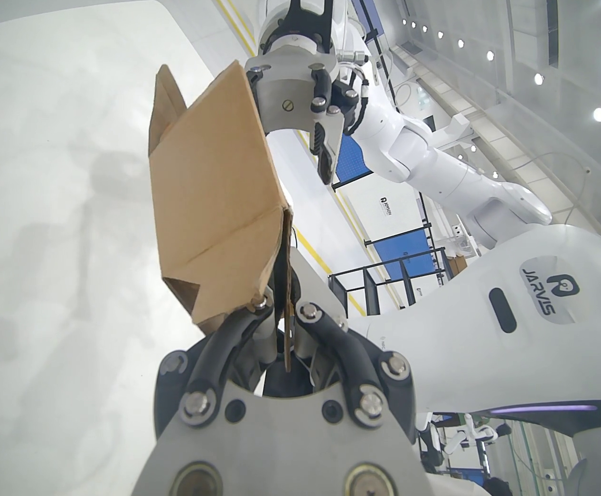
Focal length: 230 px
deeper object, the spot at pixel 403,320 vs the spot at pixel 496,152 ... spot at pixel 496,152
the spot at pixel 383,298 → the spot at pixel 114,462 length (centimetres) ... 403.1
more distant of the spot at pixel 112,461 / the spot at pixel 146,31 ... spot at pixel 146,31
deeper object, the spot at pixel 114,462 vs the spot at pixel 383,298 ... spot at pixel 383,298
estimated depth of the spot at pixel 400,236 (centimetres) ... 383.7
